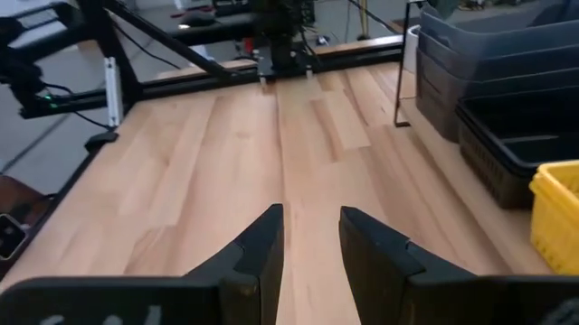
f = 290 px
<question>What forward advance puts the fingertips level with the yellow basket located at [559, 212]?
A. 67 millimeters B. 303 millimeters C. 142 millimeters</question>
<answer>A</answer>
<question>Which way should I jog the tool to line it up with the yellow basket located at [559, 212], left or right?
A. left B. right</question>
<answer>B</answer>
